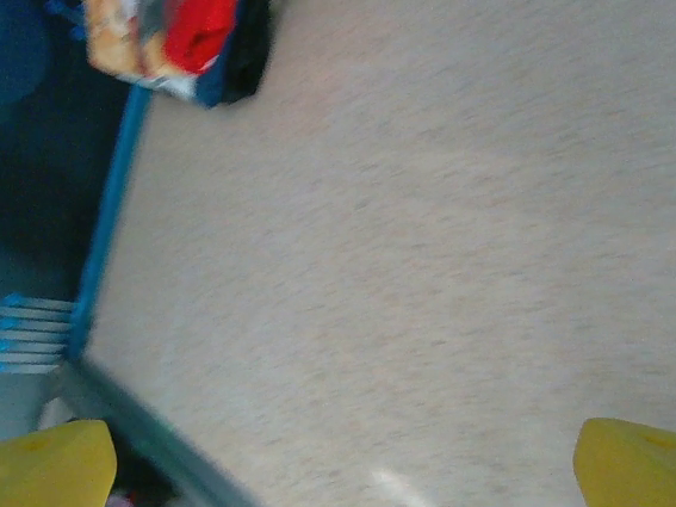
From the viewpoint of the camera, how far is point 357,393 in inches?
14.49

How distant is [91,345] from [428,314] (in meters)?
0.574

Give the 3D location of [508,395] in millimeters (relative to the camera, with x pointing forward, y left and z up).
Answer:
(293, -109, -90)

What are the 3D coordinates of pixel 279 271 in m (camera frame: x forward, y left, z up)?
(0.455, 0.057, -0.018)

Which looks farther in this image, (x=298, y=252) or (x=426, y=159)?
(x=298, y=252)

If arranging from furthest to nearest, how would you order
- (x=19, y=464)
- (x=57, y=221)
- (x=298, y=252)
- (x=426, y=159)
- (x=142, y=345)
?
(x=57, y=221)
(x=142, y=345)
(x=298, y=252)
(x=426, y=159)
(x=19, y=464)

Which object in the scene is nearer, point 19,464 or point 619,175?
point 19,464

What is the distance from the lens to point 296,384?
41.2 cm

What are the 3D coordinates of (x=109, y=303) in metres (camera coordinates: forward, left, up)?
(0.682, 0.338, -0.074)

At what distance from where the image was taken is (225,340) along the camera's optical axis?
19.21 inches

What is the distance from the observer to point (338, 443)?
0.371m

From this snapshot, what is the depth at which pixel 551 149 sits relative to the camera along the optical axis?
308mm

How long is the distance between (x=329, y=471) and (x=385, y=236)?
195 mm

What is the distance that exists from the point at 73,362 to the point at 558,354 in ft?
2.448

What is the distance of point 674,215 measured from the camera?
0.257 meters

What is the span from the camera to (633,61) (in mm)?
286

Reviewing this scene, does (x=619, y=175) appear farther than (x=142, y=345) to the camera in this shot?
No

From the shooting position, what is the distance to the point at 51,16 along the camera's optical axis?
0.697 metres

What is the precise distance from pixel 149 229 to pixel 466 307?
0.477 meters

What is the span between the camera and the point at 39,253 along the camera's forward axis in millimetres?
734

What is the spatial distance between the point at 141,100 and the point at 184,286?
37.7 cm

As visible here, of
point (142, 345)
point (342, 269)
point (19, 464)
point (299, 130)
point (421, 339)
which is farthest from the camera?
point (142, 345)

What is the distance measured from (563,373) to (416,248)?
0.443 feet
